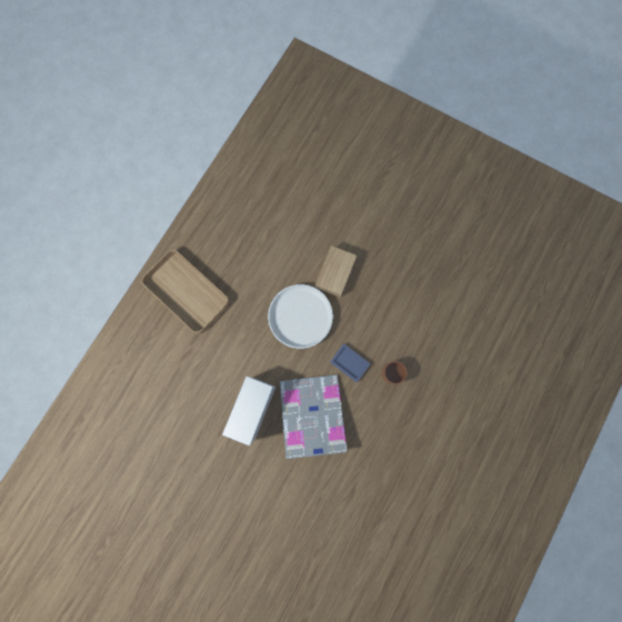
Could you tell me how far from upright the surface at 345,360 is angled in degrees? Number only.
89

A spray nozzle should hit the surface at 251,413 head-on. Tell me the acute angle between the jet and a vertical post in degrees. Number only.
0

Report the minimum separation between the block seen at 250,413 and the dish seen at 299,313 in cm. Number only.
9.2

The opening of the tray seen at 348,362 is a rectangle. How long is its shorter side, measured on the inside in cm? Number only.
4.0

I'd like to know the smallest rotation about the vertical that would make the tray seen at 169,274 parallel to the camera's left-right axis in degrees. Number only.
42

